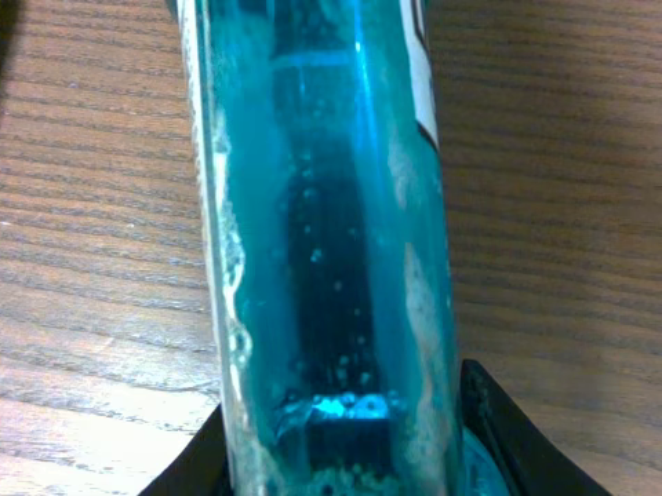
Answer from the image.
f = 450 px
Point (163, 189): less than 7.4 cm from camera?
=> nope
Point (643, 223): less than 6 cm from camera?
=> nope
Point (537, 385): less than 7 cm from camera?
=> nope
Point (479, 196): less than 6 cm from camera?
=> nope
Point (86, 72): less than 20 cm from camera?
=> yep
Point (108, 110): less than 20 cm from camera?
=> yep
